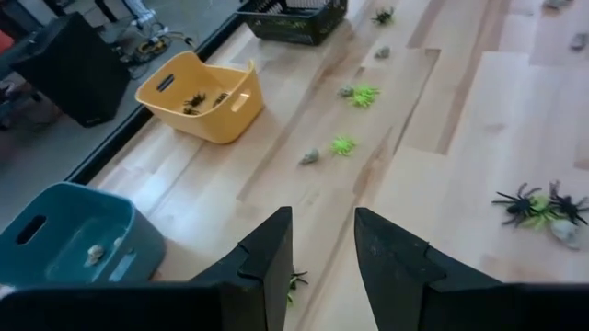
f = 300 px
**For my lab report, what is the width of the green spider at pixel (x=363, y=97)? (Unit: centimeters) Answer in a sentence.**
To grasp the green spider at pixel (x=363, y=97), the gripper must open about 2.7 cm.

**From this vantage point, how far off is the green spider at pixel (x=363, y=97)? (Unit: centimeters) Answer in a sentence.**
From where the picture was taken, the green spider at pixel (x=363, y=97) is about 33.6 cm away.

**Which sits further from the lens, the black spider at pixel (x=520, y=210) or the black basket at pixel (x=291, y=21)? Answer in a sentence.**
Seen from the camera, of the black basket at pixel (x=291, y=21) and the black spider at pixel (x=520, y=210) the further one is the black basket.

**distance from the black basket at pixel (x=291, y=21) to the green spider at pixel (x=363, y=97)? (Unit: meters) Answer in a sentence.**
The vector from the black basket at pixel (x=291, y=21) to the green spider at pixel (x=363, y=97) has a length of 0.168 m.

